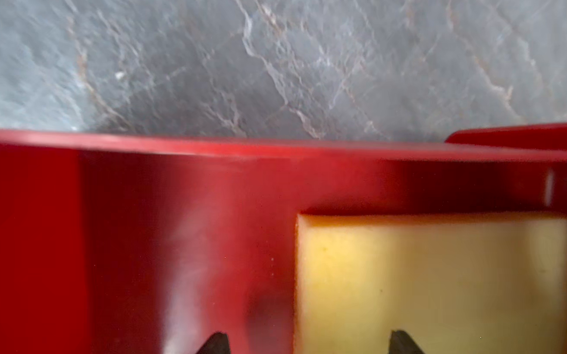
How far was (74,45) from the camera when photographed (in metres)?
0.099

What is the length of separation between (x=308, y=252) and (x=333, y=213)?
0.024 metres

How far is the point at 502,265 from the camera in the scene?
0.098 metres

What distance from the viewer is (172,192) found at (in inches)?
4.17

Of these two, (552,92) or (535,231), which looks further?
(552,92)

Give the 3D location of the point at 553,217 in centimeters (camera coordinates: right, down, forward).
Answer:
(10.3, 1.4, 10.1)

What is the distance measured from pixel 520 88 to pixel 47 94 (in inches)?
7.36

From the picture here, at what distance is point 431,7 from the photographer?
0.115m

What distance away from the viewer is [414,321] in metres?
0.098

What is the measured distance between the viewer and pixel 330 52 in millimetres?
111

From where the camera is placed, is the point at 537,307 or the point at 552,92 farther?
the point at 552,92

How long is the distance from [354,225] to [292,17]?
7.4 cm

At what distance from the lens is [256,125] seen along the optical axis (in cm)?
10.9

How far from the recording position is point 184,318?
0.369ft

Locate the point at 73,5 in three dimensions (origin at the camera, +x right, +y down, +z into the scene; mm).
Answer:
(-65, -50, 97)

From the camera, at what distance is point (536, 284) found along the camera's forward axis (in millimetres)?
100

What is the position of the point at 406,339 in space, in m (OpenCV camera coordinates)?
(0.038, 0.046, 0.085)

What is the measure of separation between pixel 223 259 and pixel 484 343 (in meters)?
0.102

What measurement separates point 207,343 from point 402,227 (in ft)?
0.230

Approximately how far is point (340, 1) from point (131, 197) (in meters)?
0.101

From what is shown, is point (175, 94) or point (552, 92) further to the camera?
point (552, 92)
